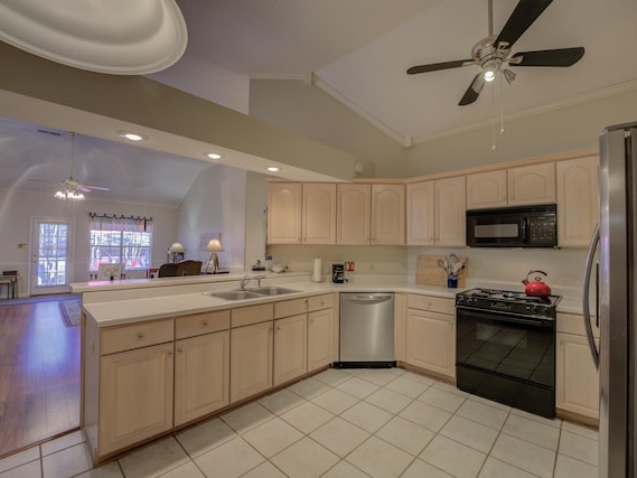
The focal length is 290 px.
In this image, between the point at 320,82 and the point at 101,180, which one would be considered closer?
the point at 320,82

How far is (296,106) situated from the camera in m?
3.69

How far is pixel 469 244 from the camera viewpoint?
307 centimetres

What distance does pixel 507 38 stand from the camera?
1.74m

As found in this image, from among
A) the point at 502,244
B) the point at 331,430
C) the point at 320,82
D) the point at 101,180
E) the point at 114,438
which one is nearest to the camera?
the point at 114,438

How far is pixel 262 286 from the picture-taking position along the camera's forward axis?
10.9 ft

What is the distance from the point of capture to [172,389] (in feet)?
6.68

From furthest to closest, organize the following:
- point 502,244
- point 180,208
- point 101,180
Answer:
point 180,208 → point 101,180 → point 502,244

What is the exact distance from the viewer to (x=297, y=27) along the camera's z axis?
102 inches

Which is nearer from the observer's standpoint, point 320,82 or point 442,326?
point 442,326

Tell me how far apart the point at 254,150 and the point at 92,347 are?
1.85m

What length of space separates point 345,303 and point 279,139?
1826 millimetres

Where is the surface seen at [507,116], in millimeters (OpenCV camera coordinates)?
(2192, -1409, 3286)

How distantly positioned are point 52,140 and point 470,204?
23.6 feet

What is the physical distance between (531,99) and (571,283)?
1.95 meters

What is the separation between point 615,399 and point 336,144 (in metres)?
3.49

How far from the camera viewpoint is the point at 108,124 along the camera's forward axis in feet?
6.27

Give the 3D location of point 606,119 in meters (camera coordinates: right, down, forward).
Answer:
(2.81, -1.17, 2.74)

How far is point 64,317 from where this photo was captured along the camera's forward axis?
17.6 feet

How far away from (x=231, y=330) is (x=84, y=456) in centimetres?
112

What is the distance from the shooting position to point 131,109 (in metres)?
1.88

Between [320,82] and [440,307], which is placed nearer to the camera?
[440,307]

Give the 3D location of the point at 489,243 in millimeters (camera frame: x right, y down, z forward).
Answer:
(1759, 47, 2916)
